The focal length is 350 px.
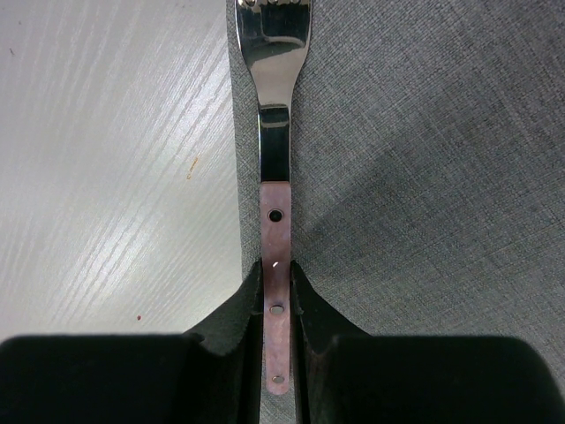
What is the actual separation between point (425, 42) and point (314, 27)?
1.35 inches

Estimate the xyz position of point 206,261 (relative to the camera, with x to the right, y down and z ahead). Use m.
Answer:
(-0.035, 0.023, 0.161)

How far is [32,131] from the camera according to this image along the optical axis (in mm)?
151

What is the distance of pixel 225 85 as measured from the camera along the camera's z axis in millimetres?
125

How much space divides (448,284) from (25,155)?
0.639ft

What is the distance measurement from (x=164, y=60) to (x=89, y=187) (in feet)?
0.232

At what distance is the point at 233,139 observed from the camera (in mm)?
133

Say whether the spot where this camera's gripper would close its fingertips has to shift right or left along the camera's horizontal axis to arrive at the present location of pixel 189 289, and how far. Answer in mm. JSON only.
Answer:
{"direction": "left", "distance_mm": 44}

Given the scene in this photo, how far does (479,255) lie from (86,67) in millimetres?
168

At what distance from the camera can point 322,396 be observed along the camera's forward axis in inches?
1.25

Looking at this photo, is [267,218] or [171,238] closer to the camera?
[267,218]

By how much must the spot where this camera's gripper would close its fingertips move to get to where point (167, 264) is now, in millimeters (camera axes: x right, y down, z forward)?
(-53, 4, 18)

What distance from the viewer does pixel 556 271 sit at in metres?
0.127

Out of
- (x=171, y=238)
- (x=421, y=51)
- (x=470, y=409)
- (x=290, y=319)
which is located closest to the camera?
(x=470, y=409)

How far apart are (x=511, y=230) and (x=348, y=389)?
12.3 centimetres

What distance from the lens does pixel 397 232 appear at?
13.3 cm

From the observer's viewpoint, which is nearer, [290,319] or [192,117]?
[290,319]

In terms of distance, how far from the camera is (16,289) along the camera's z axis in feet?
0.656

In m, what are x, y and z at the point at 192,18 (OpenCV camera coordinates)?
(-0.030, -0.067, 0.118)

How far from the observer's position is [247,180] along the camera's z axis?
13.8 centimetres

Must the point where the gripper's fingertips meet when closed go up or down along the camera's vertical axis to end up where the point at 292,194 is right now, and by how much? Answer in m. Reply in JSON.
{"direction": "up", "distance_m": 0.028}

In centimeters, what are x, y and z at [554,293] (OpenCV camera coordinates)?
(10.6, 3.1, 13.1)

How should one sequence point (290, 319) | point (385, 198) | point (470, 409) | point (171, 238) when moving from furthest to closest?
1. point (171, 238)
2. point (385, 198)
3. point (290, 319)
4. point (470, 409)

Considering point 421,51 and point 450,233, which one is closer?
point 421,51

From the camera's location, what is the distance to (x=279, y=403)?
4.56 inches

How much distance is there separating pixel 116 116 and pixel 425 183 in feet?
0.403

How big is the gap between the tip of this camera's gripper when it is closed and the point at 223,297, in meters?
0.038
